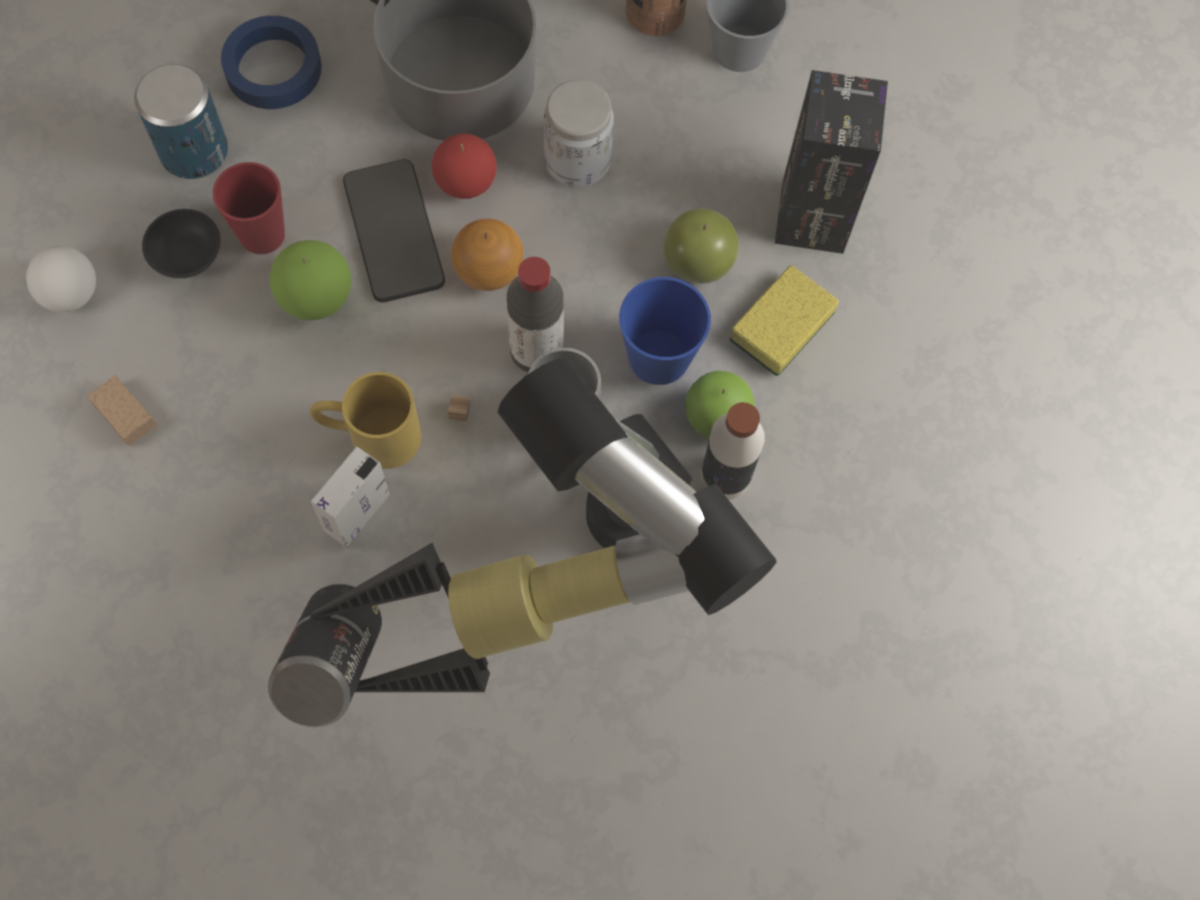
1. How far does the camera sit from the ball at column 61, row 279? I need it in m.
The camera is 1.52 metres from the ball at column 61, row 279.
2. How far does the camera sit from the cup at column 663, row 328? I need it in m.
The camera is 1.57 metres from the cup at column 663, row 328.
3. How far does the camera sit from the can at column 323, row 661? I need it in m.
The camera is 1.18 metres from the can at column 323, row 661.
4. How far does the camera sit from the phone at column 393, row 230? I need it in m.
The camera is 1.61 metres from the phone at column 393, row 230.
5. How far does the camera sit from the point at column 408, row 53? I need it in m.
The camera is 1.69 metres from the point at column 408, row 53.
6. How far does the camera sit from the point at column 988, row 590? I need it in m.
The camera is 1.49 metres from the point at column 988, row 590.
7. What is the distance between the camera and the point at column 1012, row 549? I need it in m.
1.51 metres or so.
